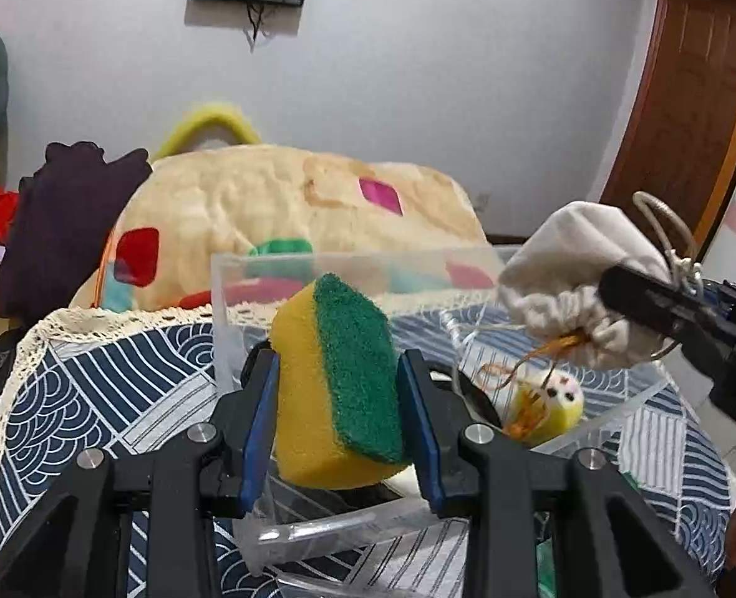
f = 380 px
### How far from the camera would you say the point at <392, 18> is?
45.2 inches.

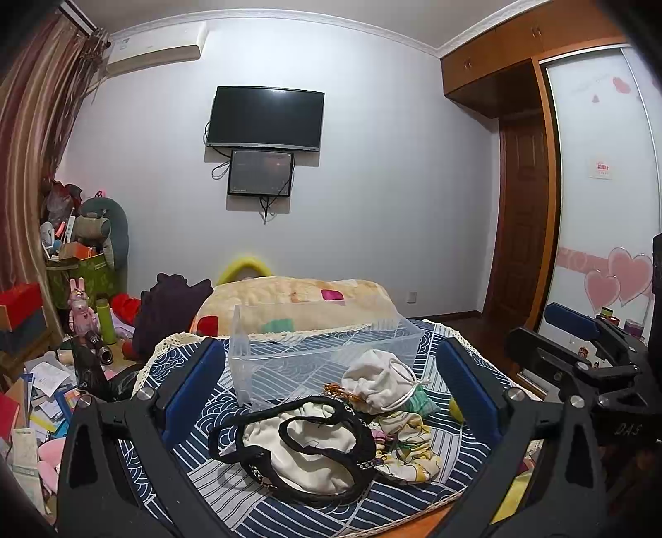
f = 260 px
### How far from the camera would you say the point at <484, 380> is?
2.9 inches.

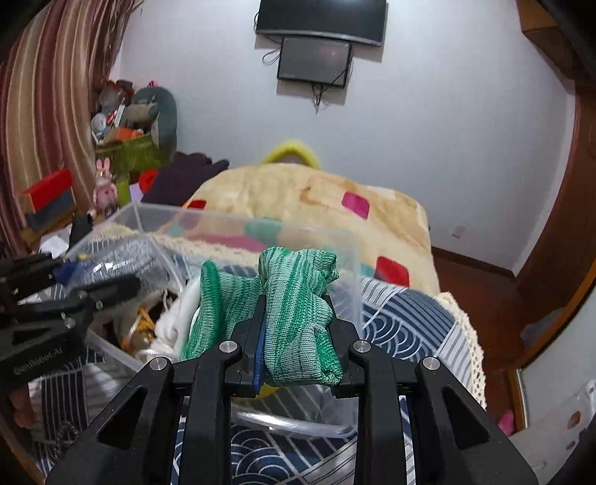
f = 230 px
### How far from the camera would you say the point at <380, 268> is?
18.2 inches.

